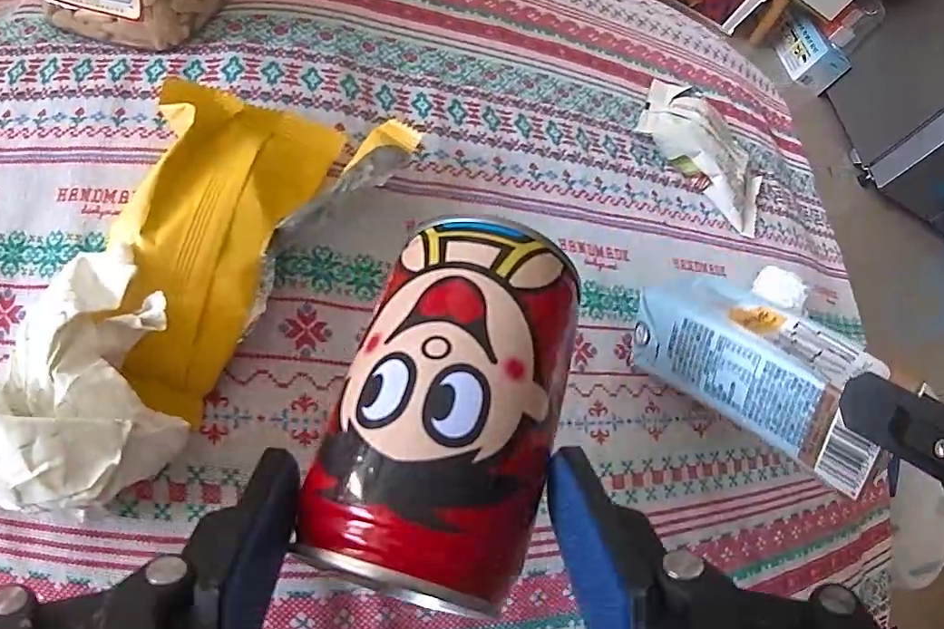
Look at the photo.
1. Say someone nudges the white tissue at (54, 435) straight toward the middle of the picture. Would it slide right or left?
Right.
2. If the two vertical halves of the frame changed places, would the white tissue be found to the right of the centre line?
Yes.
